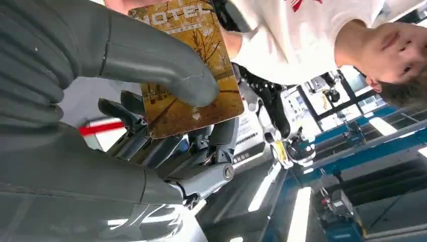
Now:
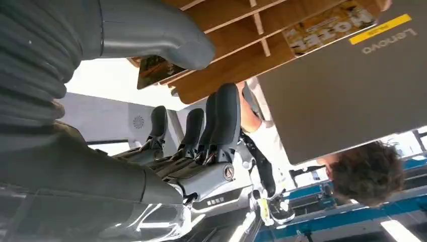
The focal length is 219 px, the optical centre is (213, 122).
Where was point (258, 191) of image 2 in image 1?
[270, 133]
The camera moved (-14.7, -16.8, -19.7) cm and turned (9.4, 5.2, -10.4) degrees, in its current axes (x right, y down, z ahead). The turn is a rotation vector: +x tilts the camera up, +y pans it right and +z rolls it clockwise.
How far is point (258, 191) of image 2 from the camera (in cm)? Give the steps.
Same point in image 1: (270, 133)
Lens distortion: small
Without the rotation = (270, 133) rotated by (-9.4, -5.2, 10.4) degrees = (244, 177)
Shift in x = 244 - 258 = -14 px
Pixels from centre = 244 - 213 = 31 px
Depth = (focal length * move right - pixels from centre * move ahead) / shift = (219 * (-14.7) - 31 * (-19.7)) / (-14) = (-3219.3 - (-610.7)) / (-14) = -2608.6 / (-14) = 186.3 cm
